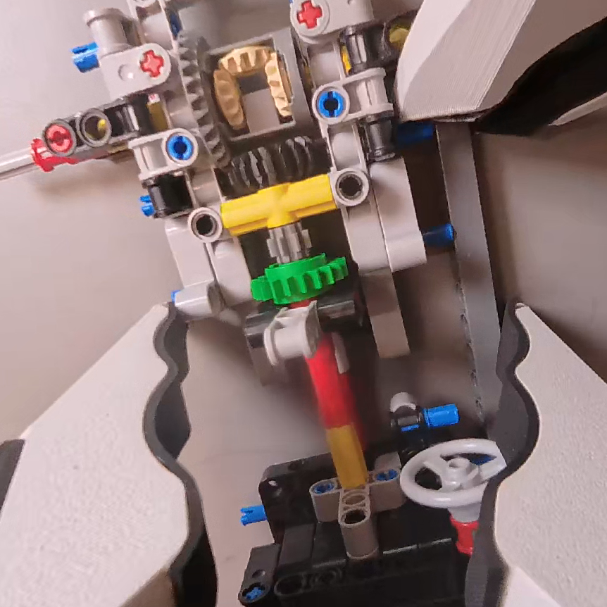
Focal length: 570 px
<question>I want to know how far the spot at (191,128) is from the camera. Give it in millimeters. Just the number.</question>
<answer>126</answer>
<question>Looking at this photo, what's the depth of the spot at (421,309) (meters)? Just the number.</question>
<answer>0.152</answer>
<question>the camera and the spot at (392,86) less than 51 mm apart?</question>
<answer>no</answer>
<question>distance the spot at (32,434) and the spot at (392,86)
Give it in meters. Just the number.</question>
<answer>0.096</answer>
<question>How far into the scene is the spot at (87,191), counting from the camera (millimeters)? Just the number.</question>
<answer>152</answer>
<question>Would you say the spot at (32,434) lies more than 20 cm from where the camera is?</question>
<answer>no</answer>
